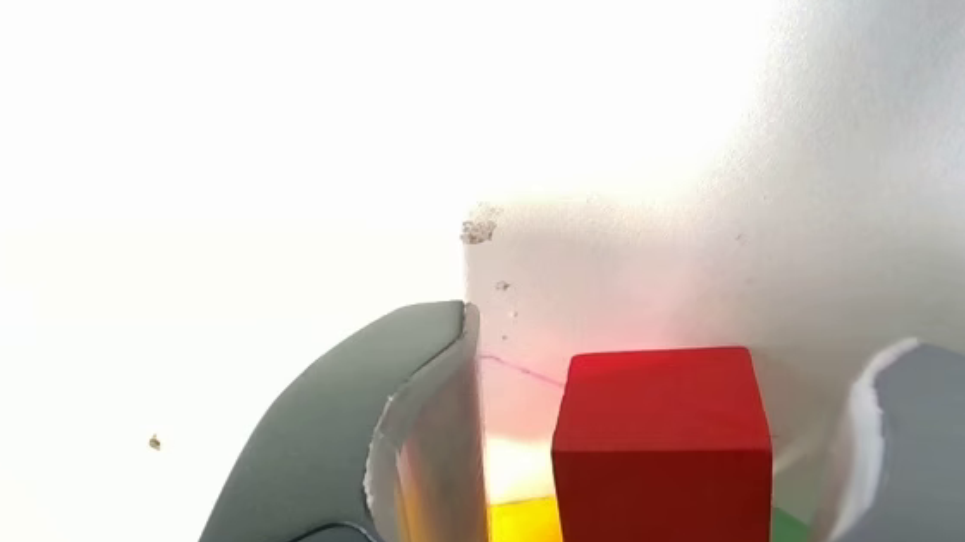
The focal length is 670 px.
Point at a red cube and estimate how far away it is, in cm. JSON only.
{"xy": [661, 439], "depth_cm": 12.5}
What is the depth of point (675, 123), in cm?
13.2
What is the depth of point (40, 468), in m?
0.232
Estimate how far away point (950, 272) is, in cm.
13.3
